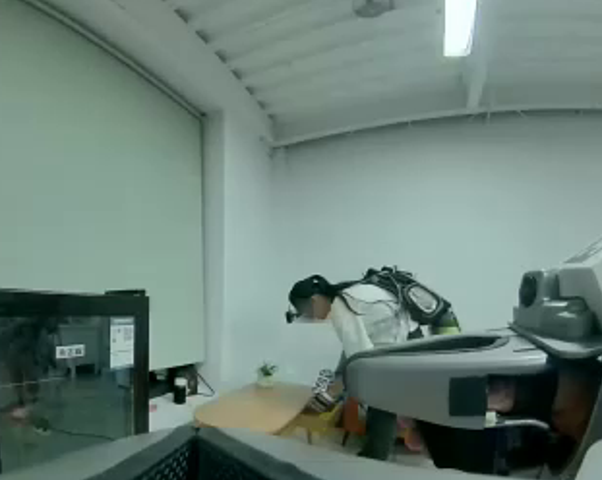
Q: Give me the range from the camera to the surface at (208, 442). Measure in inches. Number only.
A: 3.2
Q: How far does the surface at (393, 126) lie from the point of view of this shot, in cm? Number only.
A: 304.3
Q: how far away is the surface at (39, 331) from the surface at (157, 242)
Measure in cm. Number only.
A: 141.4
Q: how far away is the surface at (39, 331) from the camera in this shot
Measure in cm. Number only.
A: 30.7
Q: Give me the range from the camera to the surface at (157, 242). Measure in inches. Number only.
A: 64.4
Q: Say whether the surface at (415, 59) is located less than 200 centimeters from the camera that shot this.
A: no
